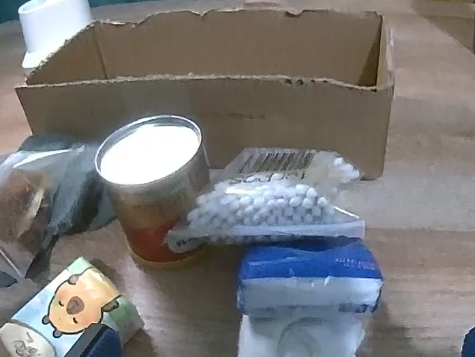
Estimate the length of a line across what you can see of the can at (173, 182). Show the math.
Actual size ≈ 5.1 cm
Endpoints: (113, 210), (208, 167)
Size in the image = sqrt((208 - 113)^2 + (210 - 167)^2) = 104 px
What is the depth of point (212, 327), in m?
0.192
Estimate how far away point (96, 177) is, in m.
0.222
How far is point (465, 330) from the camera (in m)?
0.183
